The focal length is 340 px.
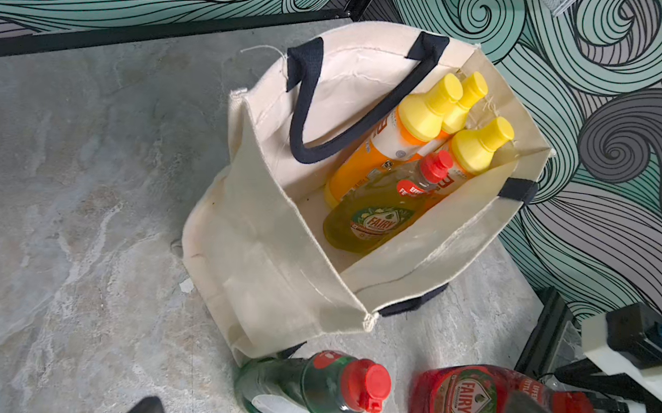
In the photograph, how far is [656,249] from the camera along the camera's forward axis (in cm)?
59.0

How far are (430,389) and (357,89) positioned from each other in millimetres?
367

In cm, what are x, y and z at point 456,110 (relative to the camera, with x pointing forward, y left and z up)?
(38.3, -14.1, 10.1)

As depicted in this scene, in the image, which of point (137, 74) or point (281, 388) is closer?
point (281, 388)

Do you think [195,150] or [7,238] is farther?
[195,150]

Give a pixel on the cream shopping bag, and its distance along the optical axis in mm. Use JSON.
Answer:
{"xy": [275, 230], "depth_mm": 209}

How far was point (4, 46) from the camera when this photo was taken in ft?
1.29

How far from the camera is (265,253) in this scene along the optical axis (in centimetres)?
23.4

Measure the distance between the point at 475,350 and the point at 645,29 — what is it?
52.5cm

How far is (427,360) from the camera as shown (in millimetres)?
493

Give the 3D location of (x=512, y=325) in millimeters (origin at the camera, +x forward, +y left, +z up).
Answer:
(620, -337, -207)

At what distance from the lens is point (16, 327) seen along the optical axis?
0.30 metres

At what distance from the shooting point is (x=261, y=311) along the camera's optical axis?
0.29 m

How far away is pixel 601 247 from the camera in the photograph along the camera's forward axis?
25.41 inches

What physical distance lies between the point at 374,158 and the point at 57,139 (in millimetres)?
356

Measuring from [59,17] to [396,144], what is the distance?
0.44m

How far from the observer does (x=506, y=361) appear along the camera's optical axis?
575mm

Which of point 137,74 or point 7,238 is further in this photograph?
point 137,74

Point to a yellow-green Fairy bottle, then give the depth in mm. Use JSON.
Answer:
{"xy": [372, 218], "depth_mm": 435}
